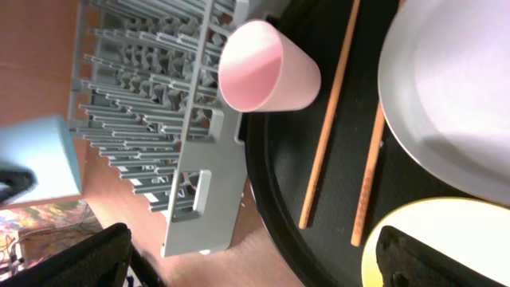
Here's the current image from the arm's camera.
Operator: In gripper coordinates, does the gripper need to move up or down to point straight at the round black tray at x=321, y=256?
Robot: Down
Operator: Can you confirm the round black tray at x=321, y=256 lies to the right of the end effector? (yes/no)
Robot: Yes
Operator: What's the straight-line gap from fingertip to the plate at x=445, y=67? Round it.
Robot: 20 centimetres
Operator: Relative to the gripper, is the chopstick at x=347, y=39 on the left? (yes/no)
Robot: No
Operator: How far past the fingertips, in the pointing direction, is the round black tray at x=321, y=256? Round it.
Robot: 12 centimetres
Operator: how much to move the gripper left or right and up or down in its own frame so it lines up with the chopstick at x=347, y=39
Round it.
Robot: 9 centimetres right; 6 centimetres up
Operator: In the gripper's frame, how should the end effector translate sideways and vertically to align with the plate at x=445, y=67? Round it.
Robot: 15 centimetres right; 4 centimetres up
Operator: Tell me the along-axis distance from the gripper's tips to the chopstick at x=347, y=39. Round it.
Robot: 19 centimetres
